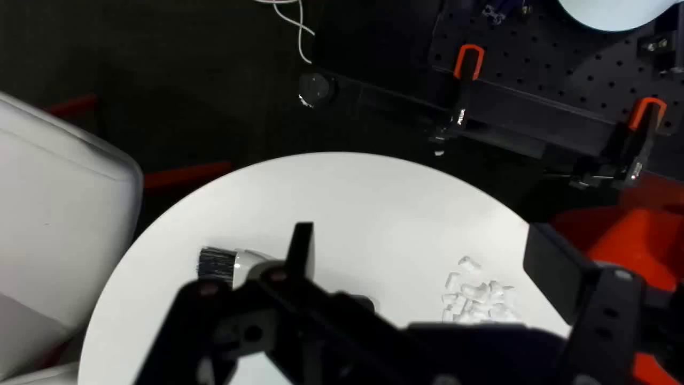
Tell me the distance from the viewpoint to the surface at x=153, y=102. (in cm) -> about 136.4 centimeters
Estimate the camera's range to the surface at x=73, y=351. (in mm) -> about 914 millimeters
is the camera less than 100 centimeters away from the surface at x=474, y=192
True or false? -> true
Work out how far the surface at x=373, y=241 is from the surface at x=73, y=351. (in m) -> about 0.792 meters
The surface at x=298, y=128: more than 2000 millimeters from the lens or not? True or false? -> false
